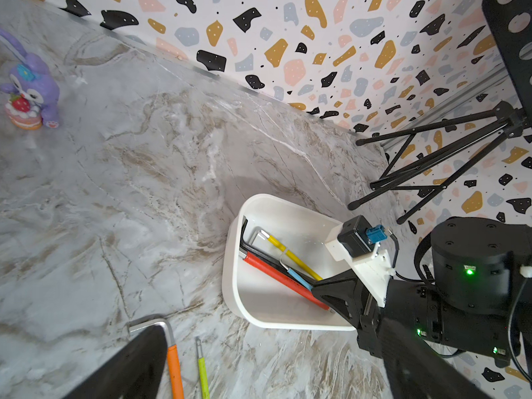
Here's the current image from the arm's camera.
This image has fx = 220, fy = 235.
How far left or right of the fingertips is the purple bunny toy (cm)? Tell me briefly. -> I'd say 23.1 centimeters to the left.
What's the approach-axis offset to the purple bunny toy from the fingertips (cm)? Tell me briefly. -> 17.9 centimeters more.
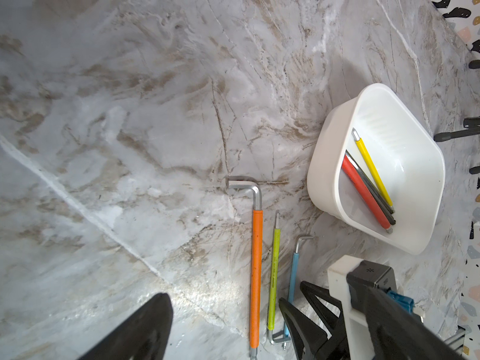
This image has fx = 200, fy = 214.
How far left or right of the fingertips is the glossy white storage box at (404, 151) (cm)? Tell me briefly. -> I'd say 23.2 centimeters to the right.
What's the approach-axis offset to the yellow-sleeved key at (360, 145) from the fingertips (cm)? Tell me briefly. -> 23.8 centimeters more.
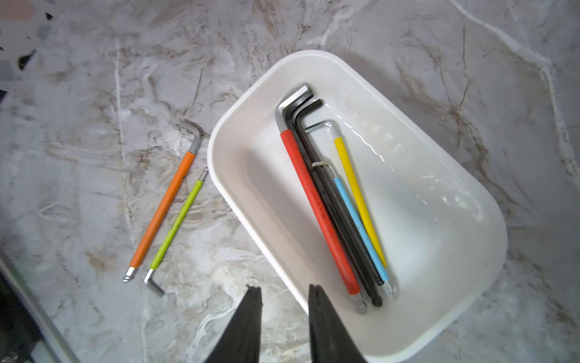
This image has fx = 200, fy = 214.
How far left or right of the fingertips is the orange-sleeved hex key at (192, 126) (cm)? Tell me briefly. -> I'd say 13.1 centimeters to the left.
What's the approach-axis offset to the orange-sleeved hex key at (192, 126) from the fingertips (cm)? Tell me briefly. -> 21.7 centimeters more.
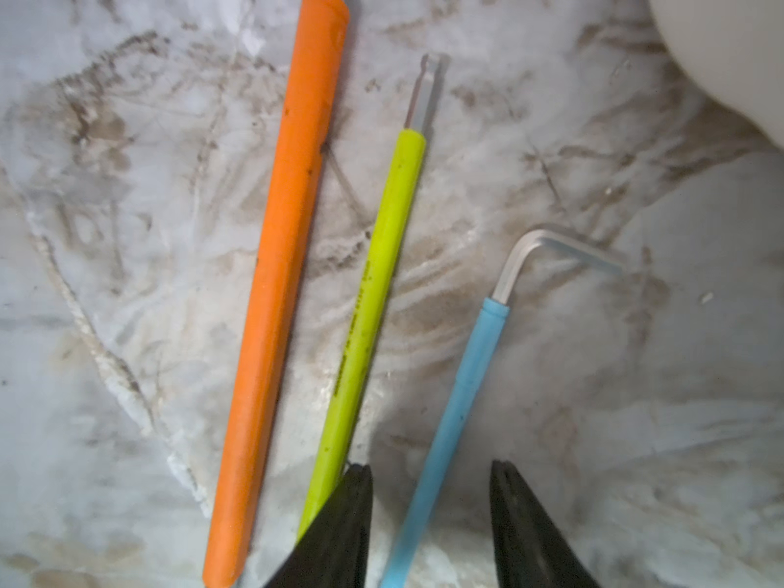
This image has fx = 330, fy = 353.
How far left or right of the fingertips is the thinner yellow-green hex key at (411, 141) (cm)? Tell me briefly. -> I'd say 0.6 centimeters to the left.
What's the approach-axis offset to the thinner yellow-green hex key at (411, 141) from the fingertips (cm)? Tell me briefly. -> 3.0 centimeters more.
